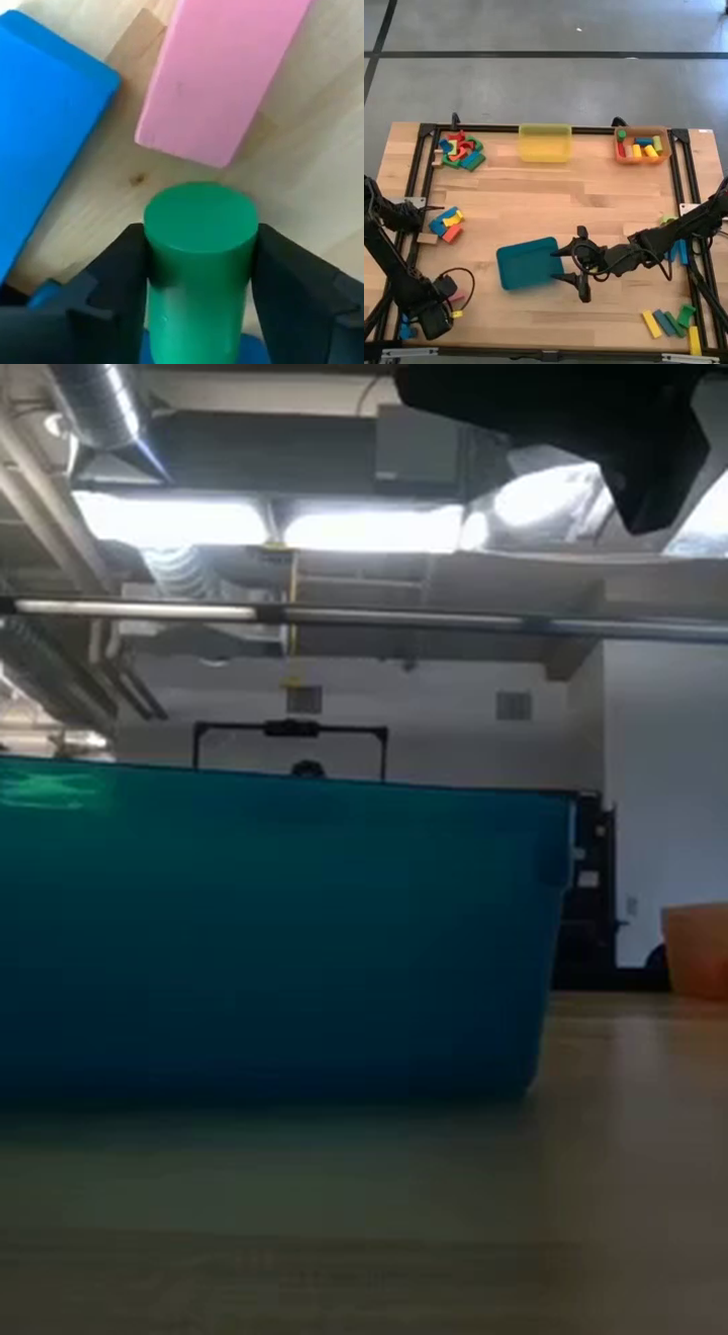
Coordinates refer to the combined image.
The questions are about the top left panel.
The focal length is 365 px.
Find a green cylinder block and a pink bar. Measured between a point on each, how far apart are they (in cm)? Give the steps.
Green cylinder block: pixel (201, 214), depth ≈ 9.5 cm
Pink bar: pixel (229, 56), depth ≈ 7.6 cm
Offset across the image ≈ 3.5 cm
Depth offset = 9.5 - 7.6 = 1.9 cm
Distance = √(offset across the image² + depth offset²) = √(3.5² + 1.9²) = 4.0 cm
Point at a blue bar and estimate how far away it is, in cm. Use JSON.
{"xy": [10, 157], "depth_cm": 9.0}
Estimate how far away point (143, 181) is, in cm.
11.2
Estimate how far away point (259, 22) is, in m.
0.073
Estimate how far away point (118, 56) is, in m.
0.090
